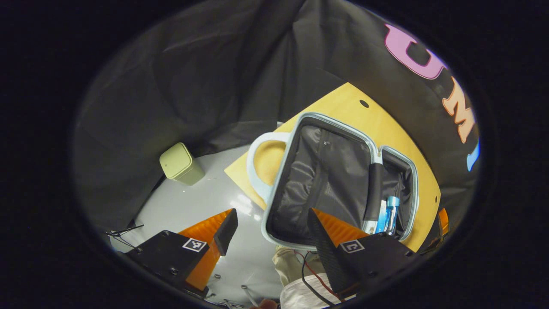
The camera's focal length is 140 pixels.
Query: From where this photo was taken, how far away is the yellow table seen at (x=338, y=103)? Roughly is fine. Use a full sentence.
Result: In this image, the depth of the yellow table seen at (x=338, y=103) is roughly 0.45 m.
Query: How much distance lies between the surface at (x=227, y=183) and the grey floor seen at (x=202, y=202), point to point? Roughly is fine. Use a full sentence.
Result: A straight line from the surface at (x=227, y=183) to the grey floor seen at (x=202, y=202) would be 0.25 m long.
Query: The surface at (x=285, y=102) from the white-and-blue tube seen at (x=383, y=213), distance? Roughly is fine. Use a full sentence.
Result: The Euclidean distance from the surface at (x=285, y=102) to the white-and-blue tube seen at (x=383, y=213) measures 0.97 m.
Query: Quick one: depth of the suitcase seen at (x=338, y=180)? Roughly is fine. Use a full sentence.
Result: In this image, the depth of the suitcase seen at (x=338, y=180) is roughly 0.25 m.
Query: Say the depth of the grey floor seen at (x=202, y=202). Roughly is fine. Use a full sentence.
Result: Judging by eye, the grey floor seen at (x=202, y=202) is 0.83 m from the camera.
